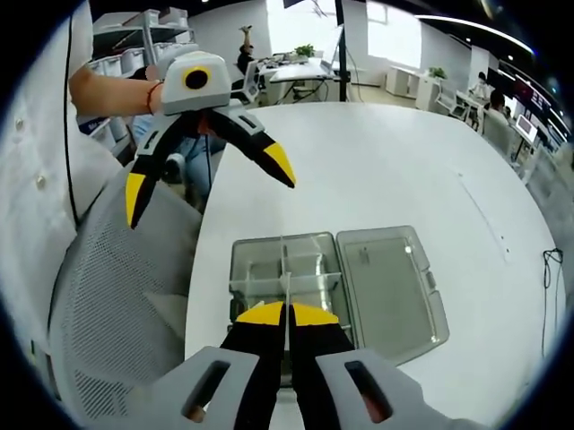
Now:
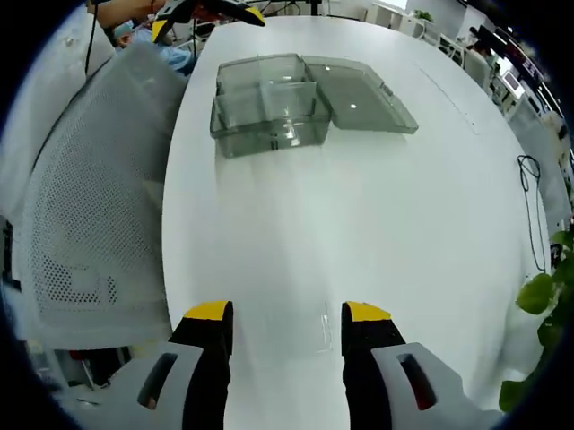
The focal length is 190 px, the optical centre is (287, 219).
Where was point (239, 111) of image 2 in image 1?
hidden
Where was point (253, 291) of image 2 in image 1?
out of view
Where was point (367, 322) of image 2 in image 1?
on the gripper
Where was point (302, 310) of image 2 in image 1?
out of view
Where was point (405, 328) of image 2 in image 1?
out of view
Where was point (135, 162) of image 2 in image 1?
[152, 339]
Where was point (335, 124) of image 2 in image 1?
hidden
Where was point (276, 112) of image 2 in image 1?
hidden
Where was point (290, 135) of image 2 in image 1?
hidden
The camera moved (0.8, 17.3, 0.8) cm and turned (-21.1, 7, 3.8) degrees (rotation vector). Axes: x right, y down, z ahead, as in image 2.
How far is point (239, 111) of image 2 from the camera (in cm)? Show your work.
In image 1: hidden, so can't triangulate
Estimated depth ~ 18.3 cm
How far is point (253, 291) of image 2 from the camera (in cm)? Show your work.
In image 1: out of view, so can't triangulate
Estimated depth ~ 15.1 cm
